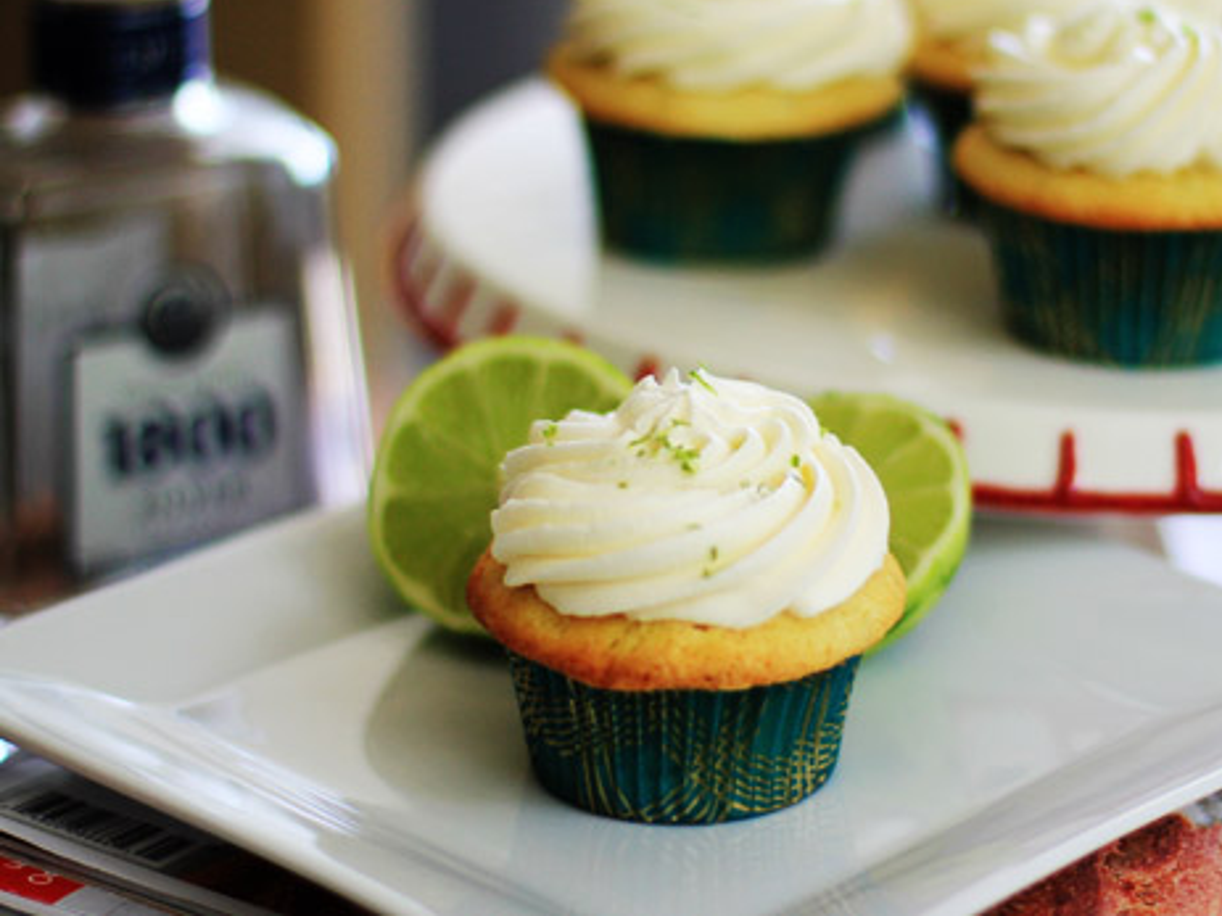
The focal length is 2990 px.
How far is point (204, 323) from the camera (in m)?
0.65
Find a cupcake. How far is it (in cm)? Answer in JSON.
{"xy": [684, 600], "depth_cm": 47.6}
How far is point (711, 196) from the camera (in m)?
0.67
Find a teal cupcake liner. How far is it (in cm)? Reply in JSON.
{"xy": [682, 745], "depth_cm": 48.6}
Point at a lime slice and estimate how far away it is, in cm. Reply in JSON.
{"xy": [468, 458], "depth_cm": 54.6}
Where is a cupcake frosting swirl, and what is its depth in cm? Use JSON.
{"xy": [692, 508], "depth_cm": 47.9}
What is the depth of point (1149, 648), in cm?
53.6
